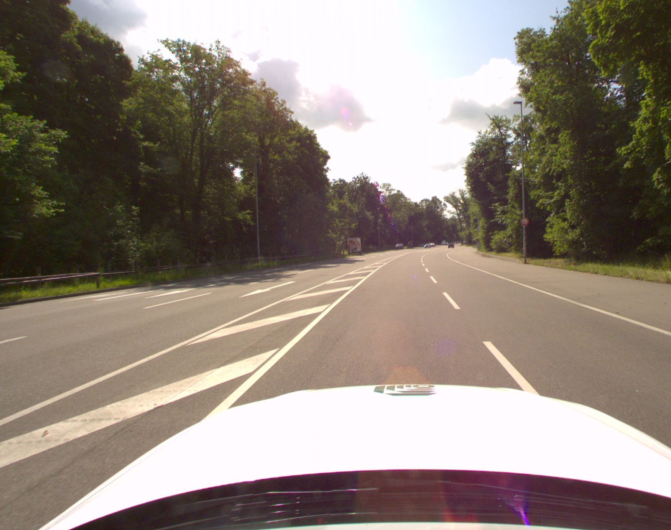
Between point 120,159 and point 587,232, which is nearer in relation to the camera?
point 587,232

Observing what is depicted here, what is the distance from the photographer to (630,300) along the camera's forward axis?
8372 millimetres

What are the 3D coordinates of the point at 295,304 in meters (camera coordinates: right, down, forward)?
(-0.92, 0.99, 9.94)

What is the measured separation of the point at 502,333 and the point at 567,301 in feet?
13.6

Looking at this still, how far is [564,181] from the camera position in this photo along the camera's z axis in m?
22.0

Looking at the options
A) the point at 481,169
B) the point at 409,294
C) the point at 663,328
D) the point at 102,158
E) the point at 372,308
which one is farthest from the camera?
the point at 481,169

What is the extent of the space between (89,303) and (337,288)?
7241 mm

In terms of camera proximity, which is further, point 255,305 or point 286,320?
point 255,305

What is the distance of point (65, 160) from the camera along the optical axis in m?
25.4

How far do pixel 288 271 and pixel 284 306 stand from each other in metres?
13.8

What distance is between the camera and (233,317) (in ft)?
28.2

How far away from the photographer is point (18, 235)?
57.4 feet

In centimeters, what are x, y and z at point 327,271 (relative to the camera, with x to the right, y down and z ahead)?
(-26, 34, 2265)

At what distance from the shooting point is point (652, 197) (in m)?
16.6

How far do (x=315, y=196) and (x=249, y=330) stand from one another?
37.1 m

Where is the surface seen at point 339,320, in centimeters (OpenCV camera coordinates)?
(15, 110, 771)

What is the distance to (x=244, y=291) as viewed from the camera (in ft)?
44.9

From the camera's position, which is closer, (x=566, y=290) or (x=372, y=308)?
(x=372, y=308)

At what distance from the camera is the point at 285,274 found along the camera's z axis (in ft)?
70.1

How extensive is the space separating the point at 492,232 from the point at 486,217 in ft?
7.22

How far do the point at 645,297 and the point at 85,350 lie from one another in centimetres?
1206

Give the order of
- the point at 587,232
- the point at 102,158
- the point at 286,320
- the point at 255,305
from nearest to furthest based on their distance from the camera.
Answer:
the point at 286,320
the point at 255,305
the point at 587,232
the point at 102,158

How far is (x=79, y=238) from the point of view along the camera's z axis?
920 inches
